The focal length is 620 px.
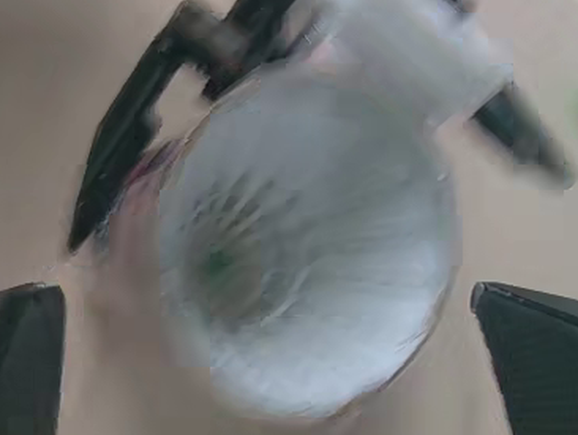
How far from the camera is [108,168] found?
0.19 m

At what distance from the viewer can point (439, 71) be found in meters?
0.16

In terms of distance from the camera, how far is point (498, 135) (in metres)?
0.20

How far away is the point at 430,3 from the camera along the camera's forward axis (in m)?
0.16

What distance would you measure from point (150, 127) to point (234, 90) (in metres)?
0.07

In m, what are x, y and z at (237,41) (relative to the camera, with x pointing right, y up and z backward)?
(-0.017, 0.055, -0.196)

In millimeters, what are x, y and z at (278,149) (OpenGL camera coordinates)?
(-3, 15, -142)

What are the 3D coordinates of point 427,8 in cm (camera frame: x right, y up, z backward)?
(3.3, 5.1, -15.8)

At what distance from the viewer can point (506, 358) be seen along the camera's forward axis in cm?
9.9

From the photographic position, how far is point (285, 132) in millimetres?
140

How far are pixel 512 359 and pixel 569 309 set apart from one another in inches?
0.57

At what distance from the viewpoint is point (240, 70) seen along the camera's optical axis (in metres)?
0.20

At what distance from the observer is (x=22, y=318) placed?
0.07 meters

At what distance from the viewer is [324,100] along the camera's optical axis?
13.7 cm
